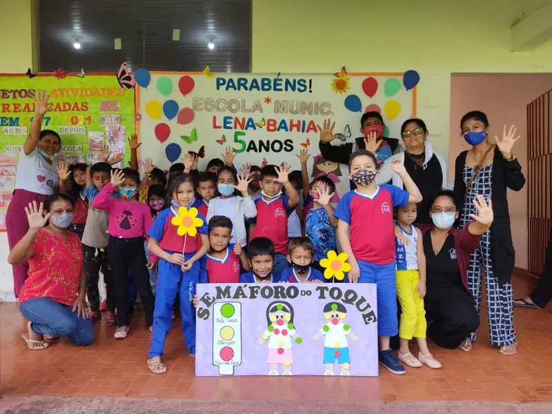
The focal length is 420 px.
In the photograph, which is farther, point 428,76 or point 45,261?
point 428,76

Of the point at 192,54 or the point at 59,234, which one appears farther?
the point at 192,54

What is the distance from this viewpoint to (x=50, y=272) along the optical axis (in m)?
3.59

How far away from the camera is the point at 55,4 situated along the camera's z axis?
4980mm

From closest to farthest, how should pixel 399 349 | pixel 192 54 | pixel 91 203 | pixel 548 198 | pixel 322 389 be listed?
pixel 322 389 < pixel 399 349 < pixel 91 203 < pixel 192 54 < pixel 548 198

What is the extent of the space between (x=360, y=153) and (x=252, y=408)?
6.36ft

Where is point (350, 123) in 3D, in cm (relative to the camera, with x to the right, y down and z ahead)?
(87, -98, 485)

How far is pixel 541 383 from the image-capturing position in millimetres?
2926

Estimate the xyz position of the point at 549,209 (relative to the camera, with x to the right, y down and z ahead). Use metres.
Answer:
(4.22, 0.04, 6.41)

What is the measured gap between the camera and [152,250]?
10.5 feet

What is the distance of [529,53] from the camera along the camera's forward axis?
189 inches

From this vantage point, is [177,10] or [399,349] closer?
[399,349]

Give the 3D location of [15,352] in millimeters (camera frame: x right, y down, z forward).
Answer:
(-2192, 1222, 3494)

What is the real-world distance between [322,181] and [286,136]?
1245 millimetres

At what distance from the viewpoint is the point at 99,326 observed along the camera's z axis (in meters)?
4.16

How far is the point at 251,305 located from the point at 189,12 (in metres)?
3.72

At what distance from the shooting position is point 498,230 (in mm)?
3492

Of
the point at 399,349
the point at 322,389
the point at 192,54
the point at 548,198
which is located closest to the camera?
the point at 322,389

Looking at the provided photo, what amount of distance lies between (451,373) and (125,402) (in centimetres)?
231

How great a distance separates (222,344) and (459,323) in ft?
6.40

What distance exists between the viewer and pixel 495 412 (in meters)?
2.57

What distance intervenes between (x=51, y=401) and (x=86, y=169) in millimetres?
2630

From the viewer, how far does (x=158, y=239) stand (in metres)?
3.30
